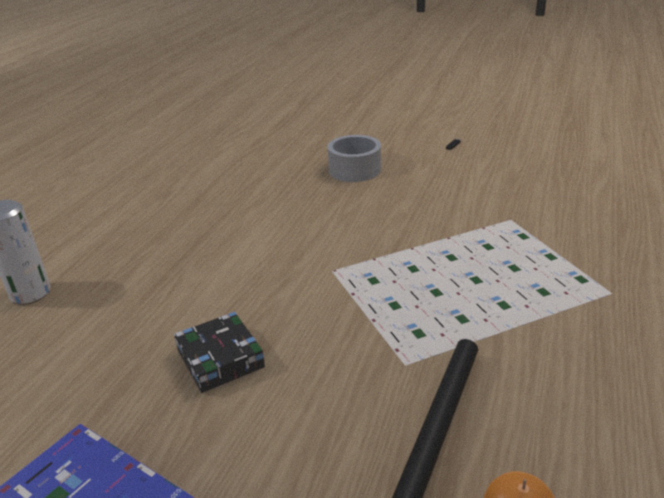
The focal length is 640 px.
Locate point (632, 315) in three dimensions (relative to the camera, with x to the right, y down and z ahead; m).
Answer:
(0.362, 0.081, 0.777)

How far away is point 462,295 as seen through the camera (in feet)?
2.72

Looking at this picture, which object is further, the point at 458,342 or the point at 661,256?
the point at 661,256

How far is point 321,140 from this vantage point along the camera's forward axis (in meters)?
1.27

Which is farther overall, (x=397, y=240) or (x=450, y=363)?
(x=397, y=240)

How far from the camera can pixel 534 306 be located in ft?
2.63

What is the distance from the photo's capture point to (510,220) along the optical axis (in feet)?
3.21

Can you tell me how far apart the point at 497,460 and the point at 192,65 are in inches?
56.33

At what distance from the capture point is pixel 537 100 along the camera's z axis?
1.40 metres

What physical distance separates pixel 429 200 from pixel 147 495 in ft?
2.12

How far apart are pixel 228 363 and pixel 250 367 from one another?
29 millimetres

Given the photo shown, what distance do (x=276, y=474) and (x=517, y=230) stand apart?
1.747 ft

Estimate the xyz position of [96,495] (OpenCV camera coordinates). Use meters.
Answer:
(-0.207, 0.217, 0.567)

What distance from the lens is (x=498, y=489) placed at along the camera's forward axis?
0.53 metres

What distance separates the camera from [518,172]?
43.83 inches

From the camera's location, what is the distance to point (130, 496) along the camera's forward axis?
0.56m

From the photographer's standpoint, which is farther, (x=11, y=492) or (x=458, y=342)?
(x=458, y=342)
